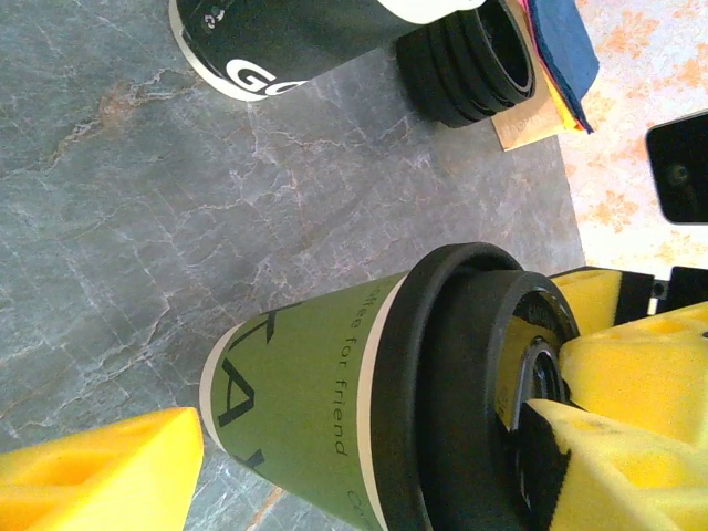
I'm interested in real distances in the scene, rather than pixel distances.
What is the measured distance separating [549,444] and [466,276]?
0.148 feet

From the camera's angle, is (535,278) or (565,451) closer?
(565,451)

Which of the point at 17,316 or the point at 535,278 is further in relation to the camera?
the point at 17,316

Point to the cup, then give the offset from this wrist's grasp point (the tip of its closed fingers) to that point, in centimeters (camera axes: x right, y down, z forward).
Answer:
(299,409), offset (-1.4, 0.3, 2.1)

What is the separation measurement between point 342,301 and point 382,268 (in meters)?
0.14

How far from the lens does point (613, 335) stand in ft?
0.40

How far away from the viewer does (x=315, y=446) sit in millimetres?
108

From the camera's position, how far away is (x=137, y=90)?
16.8cm

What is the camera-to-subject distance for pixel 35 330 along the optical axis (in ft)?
0.44

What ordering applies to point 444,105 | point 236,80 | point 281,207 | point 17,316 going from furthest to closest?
point 444,105
point 281,207
point 236,80
point 17,316

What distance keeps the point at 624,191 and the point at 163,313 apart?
2.038 feet

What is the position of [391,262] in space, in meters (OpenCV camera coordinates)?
(0.026, -0.002, 0.269)

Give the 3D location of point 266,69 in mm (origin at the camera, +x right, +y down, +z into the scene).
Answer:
(-33, -79, 174)

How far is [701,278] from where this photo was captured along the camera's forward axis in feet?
0.55

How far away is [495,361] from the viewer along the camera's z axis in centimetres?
8.7

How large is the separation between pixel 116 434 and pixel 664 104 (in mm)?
674

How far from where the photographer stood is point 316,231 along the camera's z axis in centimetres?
22.7

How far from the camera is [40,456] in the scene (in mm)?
70
